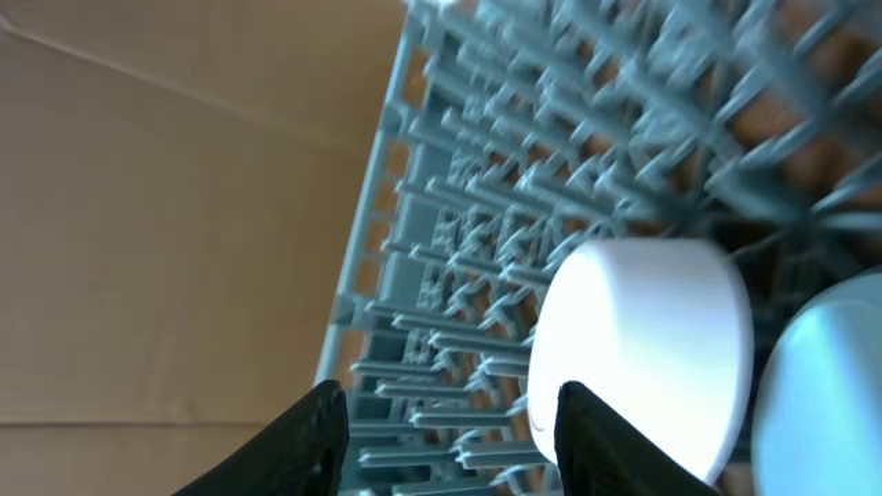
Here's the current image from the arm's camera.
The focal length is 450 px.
How far does the arm still need to advance before the fingertips are even with the rack at column 553, row 164? [centimetres]
Approximately 27.3cm.
Of the light blue bowl at column 827, row 372 and the white bowl at column 641, row 338, which do my fingertips lie closer to?
The white bowl.
left or right to line up w/ the rack at column 553, row 164?
Right.
